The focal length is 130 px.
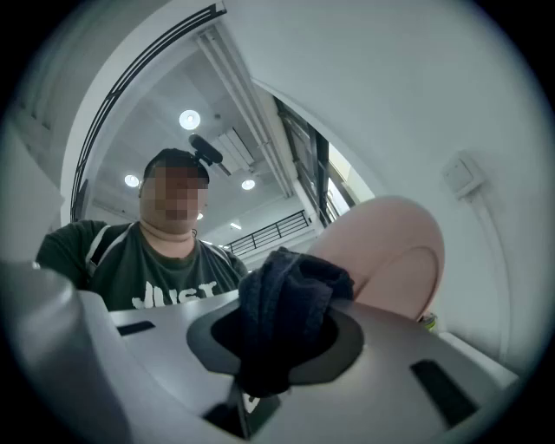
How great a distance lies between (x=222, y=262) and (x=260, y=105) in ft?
11.281

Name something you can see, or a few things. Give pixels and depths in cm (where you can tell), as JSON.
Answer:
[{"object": "bunched cloth", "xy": [283, 312], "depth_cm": 6.8}, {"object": "plate", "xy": [395, 257]}]

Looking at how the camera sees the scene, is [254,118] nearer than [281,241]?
Yes

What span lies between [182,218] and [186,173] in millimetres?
107

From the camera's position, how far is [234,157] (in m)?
4.026

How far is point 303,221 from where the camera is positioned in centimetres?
469.7

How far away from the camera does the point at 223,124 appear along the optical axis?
3.118 m

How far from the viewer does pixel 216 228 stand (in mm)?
5495

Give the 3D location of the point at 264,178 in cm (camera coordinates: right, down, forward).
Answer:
(-62.8, -170.6, 498.7)

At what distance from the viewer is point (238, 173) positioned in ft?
14.944

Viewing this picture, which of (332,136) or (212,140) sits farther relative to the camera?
(212,140)

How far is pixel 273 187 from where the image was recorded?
5.066 metres

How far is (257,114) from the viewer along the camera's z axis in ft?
8.833

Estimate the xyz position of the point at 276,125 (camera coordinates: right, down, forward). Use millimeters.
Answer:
(-94, -2395, 2824)

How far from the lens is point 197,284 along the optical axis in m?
0.240

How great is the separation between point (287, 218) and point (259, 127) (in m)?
3.150

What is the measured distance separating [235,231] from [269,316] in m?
5.623

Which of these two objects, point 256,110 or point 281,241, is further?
point 281,241
